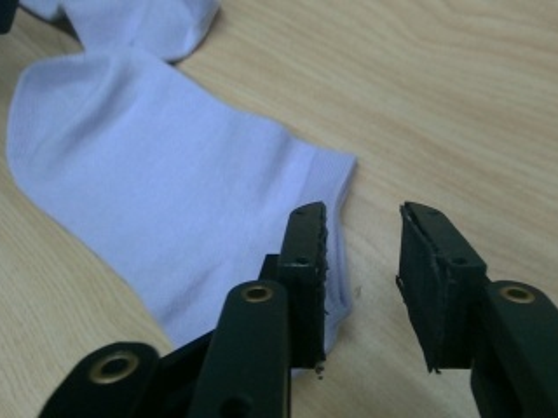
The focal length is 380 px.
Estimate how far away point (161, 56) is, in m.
0.18
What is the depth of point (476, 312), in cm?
7.1
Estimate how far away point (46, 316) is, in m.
0.14
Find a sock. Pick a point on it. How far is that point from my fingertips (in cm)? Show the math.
Where the fingertips would meet: at (360, 230), depth ~ 11.2 cm
Sock: at (168, 175), depth ~ 15.3 cm
Forward = object depth - fingertip depth = 15.3 - 11.2 = 4.1 cm
Right of the fingertips ~ -7.5 cm
Down from the fingertips ~ -2.0 cm
Total distance = sqrt(forward**2 + right**2 + down**2) = sqrt(4.1**2 + (-7.5)**2 + (-2.0)**2) = 8.8 cm
